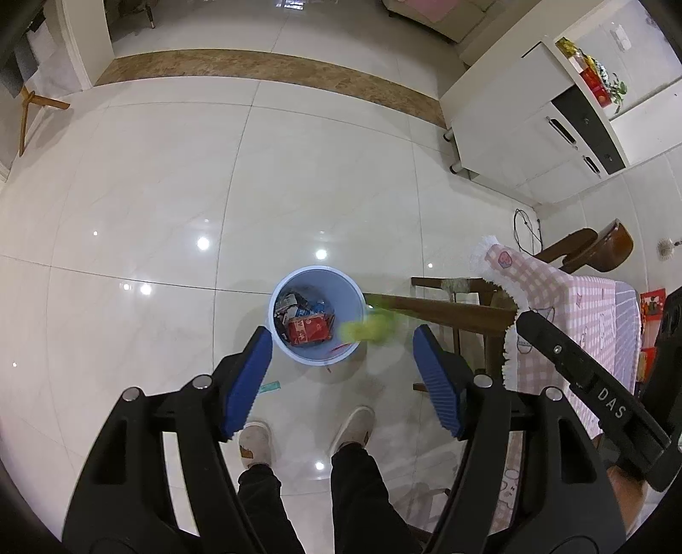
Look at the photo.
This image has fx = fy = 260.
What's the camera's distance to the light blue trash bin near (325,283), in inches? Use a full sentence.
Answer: Along the camera's viewing axis, the light blue trash bin near (325,283) is 29.1 inches out.
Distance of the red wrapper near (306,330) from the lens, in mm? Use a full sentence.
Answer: The camera is separated from the red wrapper near (306,330) by 760 millimetres.
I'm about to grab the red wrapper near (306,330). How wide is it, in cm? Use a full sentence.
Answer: From the image, the width of the red wrapper near (306,330) is estimated at 8.0 centimetres.
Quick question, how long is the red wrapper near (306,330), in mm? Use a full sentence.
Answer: At its longest, the red wrapper near (306,330) measures roughly 122 millimetres.
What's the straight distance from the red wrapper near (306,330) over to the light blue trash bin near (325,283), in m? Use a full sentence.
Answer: The Euclidean distance from the red wrapper near (306,330) to the light blue trash bin near (325,283) measures 0.154 metres.
